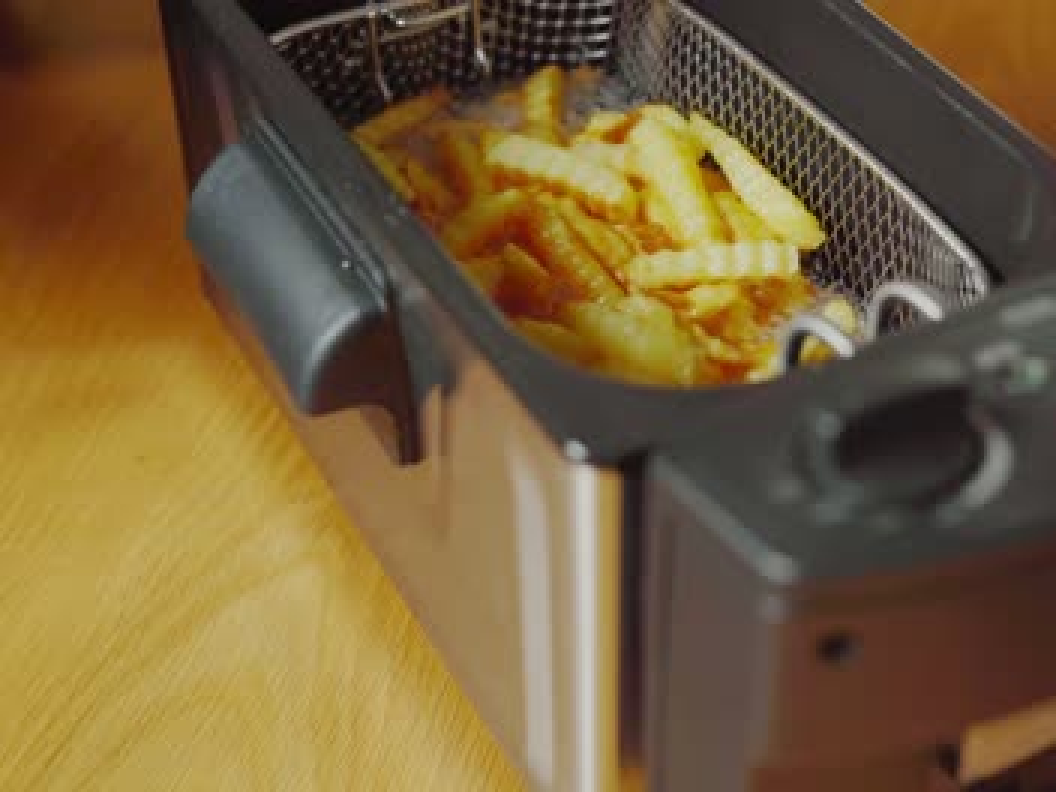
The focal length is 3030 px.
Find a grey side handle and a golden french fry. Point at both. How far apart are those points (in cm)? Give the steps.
Grey side handle: pixel (298, 292), depth ≈ 82.2 cm
Golden french fry: pixel (712, 265), depth ≈ 89.3 cm
Difference across the image ≈ 11.3 cm
Depth difference = 89.3 - 82.2 = 7.1 cm
Distance = sqrt(difference across the image^2 + depth difference^2) = sqrt(11.3^2 + 7.1^2) = 13.3 cm
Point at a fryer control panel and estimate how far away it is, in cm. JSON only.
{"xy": [1027, 409], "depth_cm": 71.6}
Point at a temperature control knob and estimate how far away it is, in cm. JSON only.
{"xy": [898, 448], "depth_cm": 69.9}
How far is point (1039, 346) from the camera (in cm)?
73.1
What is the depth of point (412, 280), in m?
0.794
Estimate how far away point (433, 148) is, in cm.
98.3
